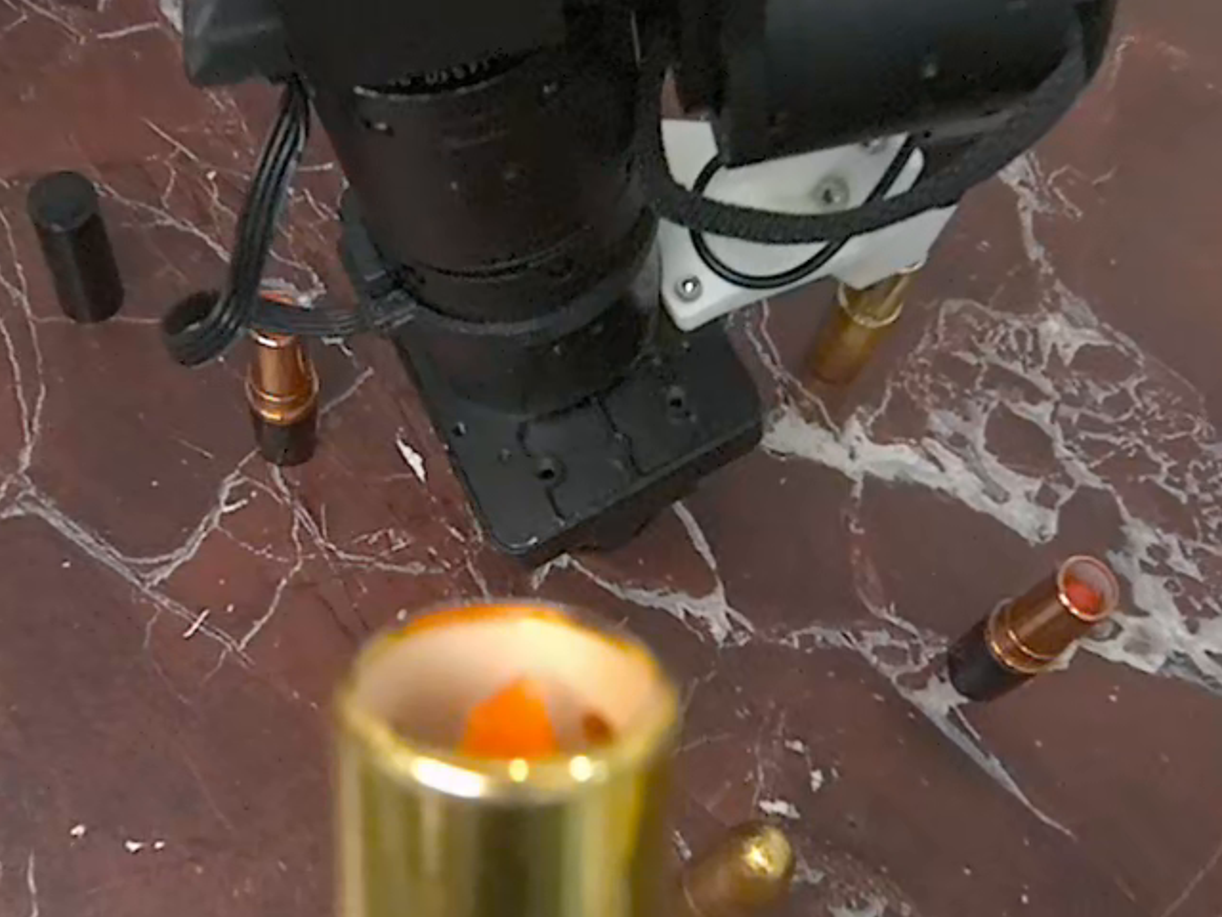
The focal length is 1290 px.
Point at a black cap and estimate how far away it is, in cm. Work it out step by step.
Location: (58, 205)
Edge pixels: (56, 173), (97, 322)
Apparent size = sqrt((97 - 56)**2 + (322 - 173)**2) = 155 px
Real size ~ 4.6 cm
Depth = focal length * real size / apparent size = 1290 * 4.6 / 155 = 38.3 cm
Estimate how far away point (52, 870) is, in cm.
33.9
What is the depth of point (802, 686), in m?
0.379
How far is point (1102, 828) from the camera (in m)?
0.369
